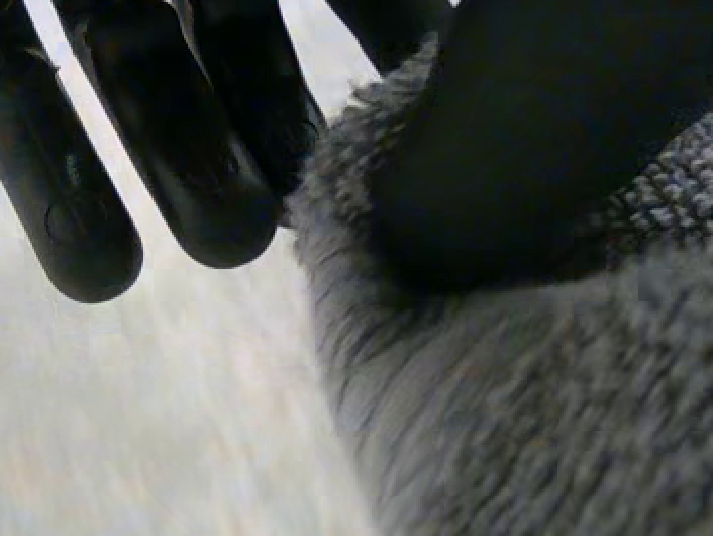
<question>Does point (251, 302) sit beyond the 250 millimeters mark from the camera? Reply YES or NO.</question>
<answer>YES</answer>
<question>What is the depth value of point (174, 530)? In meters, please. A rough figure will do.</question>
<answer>0.57 meters</answer>
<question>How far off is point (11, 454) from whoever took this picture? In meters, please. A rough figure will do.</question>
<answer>0.57 meters</answer>
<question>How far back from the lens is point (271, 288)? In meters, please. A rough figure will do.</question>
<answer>0.63 meters</answer>
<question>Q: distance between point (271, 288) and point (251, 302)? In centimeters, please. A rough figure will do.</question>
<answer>2 centimeters</answer>
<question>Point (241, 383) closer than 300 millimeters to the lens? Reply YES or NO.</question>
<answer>NO</answer>
